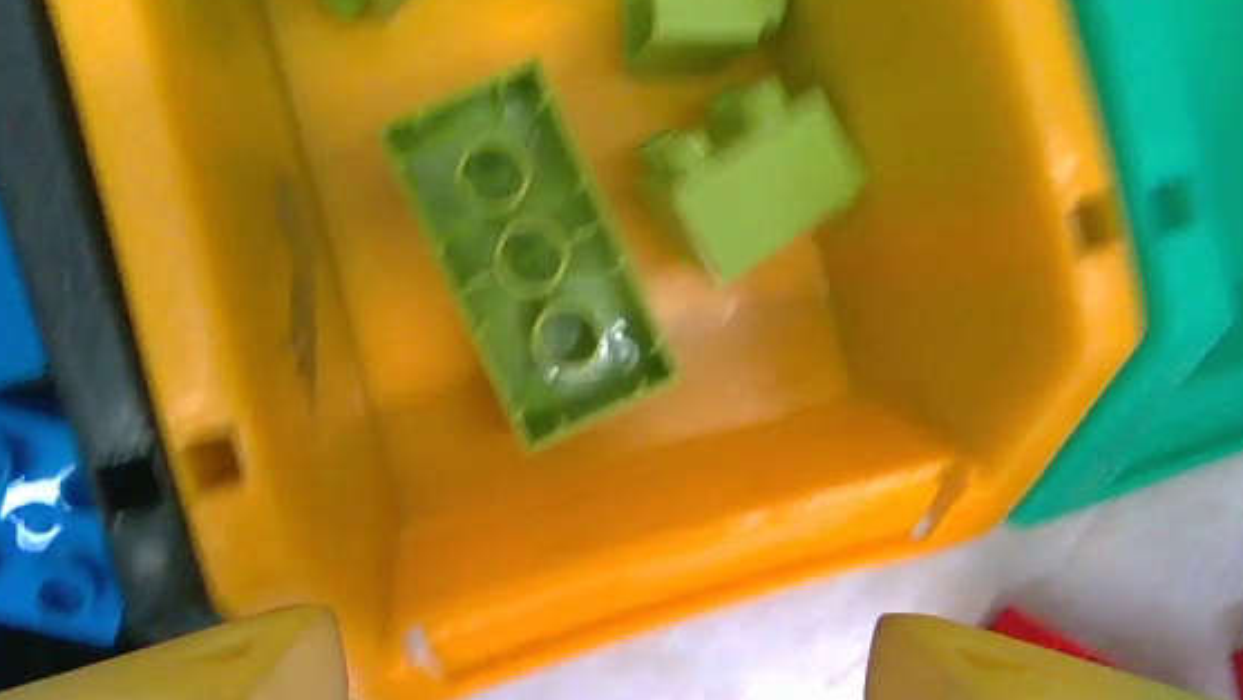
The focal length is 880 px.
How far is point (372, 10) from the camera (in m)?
0.17
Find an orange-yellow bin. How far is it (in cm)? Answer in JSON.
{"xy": [879, 388], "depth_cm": 17.6}
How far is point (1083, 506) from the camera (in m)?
0.16
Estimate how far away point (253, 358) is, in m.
0.11
